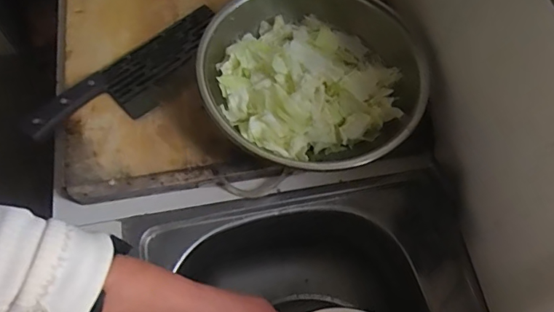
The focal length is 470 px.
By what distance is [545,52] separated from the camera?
1.825 ft

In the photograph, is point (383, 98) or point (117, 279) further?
point (383, 98)

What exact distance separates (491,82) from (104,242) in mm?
506

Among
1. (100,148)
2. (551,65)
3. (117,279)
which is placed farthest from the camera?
(100,148)

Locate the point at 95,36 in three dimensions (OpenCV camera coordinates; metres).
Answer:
(-0.271, -0.179, 0.711)

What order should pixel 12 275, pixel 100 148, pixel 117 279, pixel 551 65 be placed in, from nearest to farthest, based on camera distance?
1. pixel 12 275
2. pixel 117 279
3. pixel 551 65
4. pixel 100 148

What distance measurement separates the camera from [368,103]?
0.607 metres

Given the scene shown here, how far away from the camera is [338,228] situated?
0.712m

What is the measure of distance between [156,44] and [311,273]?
417mm

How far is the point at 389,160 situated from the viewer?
653 mm

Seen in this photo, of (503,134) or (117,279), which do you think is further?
(503,134)

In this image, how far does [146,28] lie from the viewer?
711mm

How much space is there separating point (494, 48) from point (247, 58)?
0.333 meters

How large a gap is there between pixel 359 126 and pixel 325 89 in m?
0.066

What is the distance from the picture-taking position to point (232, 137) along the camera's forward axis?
0.553 metres

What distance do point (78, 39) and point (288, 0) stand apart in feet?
1.032

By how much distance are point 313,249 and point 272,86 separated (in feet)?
0.895

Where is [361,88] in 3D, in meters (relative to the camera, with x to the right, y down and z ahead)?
(0.111, -0.089, 0.608)

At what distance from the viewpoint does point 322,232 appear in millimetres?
716

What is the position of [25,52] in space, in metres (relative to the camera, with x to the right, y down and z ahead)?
(-0.896, -0.370, 1.721)

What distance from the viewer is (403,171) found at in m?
0.651

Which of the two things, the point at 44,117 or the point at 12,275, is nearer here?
the point at 12,275

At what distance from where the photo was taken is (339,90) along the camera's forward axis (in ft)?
1.974
